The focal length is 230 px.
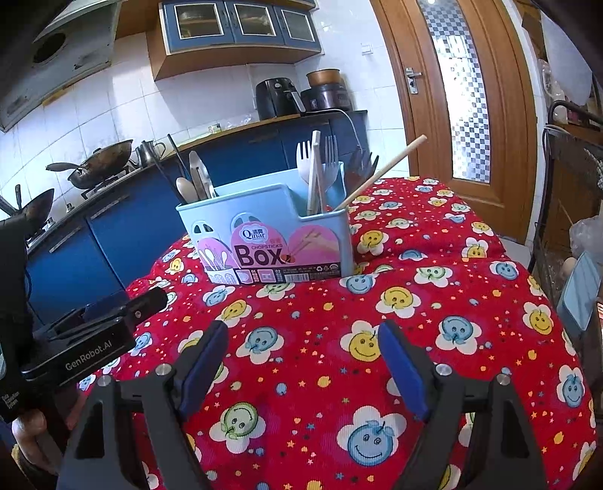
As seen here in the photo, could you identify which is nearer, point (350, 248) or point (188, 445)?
point (188, 445)

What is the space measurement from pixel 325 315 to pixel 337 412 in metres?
0.089

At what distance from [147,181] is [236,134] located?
0.384 metres

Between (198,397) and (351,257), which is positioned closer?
(198,397)

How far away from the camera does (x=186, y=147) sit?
25.29 inches

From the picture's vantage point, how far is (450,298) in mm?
170

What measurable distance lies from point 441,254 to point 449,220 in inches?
2.44

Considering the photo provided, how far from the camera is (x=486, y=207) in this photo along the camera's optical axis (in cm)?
106.0

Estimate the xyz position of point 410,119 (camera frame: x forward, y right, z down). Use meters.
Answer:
(1.119, 0.670, -0.880)

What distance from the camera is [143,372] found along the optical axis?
6.88 inches

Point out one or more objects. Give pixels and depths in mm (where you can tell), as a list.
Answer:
- light blue utensil box (264, 222): 219 mm
- wooden chopstick (384, 170)
- red smiley-face cloth (433, 313): 164 mm
- air fryer (277, 96): 1036 mm

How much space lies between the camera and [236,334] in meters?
0.201

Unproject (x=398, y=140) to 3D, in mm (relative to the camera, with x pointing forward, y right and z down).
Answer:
(1271, 631, -799)

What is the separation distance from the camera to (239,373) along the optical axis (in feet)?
0.536

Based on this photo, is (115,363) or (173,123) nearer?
(115,363)

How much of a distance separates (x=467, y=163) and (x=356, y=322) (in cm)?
142.6

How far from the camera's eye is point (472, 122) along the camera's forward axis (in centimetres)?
86.2

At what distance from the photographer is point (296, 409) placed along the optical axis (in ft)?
0.425
